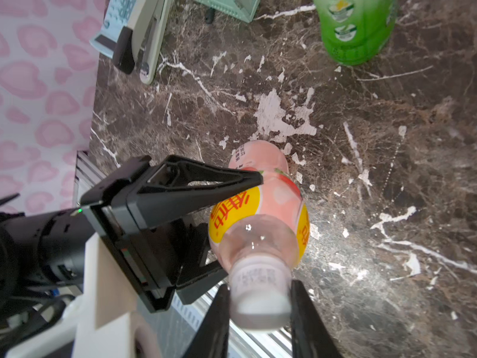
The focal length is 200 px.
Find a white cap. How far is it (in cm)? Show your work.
Position in the image: (260, 275)
Edges: (230, 293), (289, 293)
Span in pixels = 289 − 230 = 59 px
True span ≈ 2.5 cm
Distance = focal length × true span / span in pixels = 200 × 2.5 / 59 = 8.5 cm
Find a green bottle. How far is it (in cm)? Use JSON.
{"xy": [357, 23], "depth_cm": 16.2}
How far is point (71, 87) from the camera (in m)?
0.49
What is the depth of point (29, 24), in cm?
40.6
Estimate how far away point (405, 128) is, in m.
0.21
